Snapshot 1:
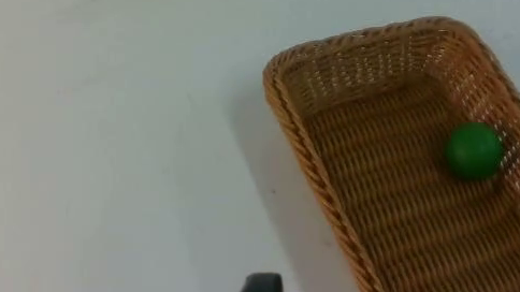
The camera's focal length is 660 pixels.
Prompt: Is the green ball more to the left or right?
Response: right

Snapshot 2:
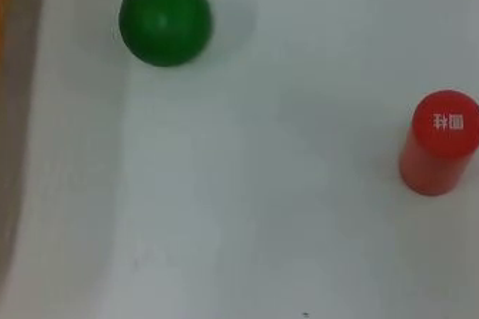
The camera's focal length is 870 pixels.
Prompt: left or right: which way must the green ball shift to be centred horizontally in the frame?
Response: right

